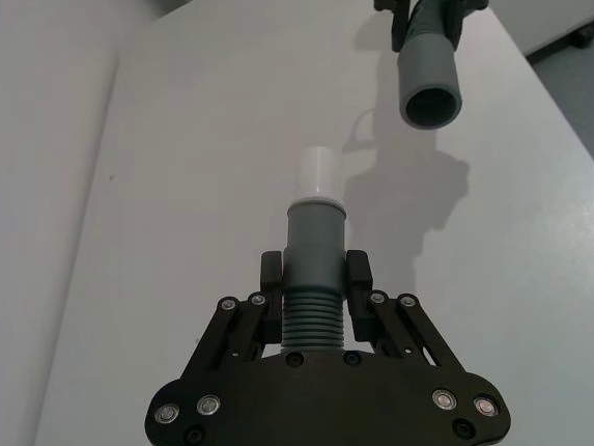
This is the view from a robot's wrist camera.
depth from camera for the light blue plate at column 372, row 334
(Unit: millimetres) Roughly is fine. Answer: There isn't a light blue plate in this view.
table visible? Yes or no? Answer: Yes.
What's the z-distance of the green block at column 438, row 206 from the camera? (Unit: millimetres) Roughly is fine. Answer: I don't see a green block.
